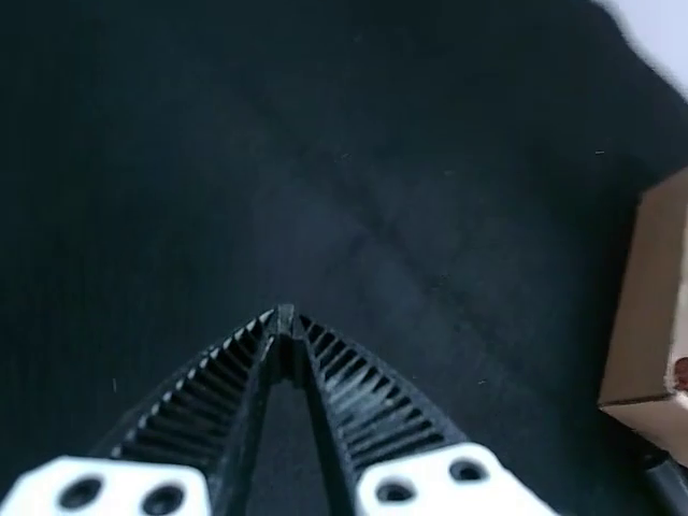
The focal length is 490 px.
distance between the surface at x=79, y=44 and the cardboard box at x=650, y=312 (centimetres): 29.2
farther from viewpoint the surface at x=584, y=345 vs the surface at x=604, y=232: surface at x=604, y=232
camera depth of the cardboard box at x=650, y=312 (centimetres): 23.7
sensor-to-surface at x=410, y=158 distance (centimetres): 25.5
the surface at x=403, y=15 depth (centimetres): 30.5
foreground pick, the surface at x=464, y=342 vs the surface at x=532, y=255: surface at x=464, y=342
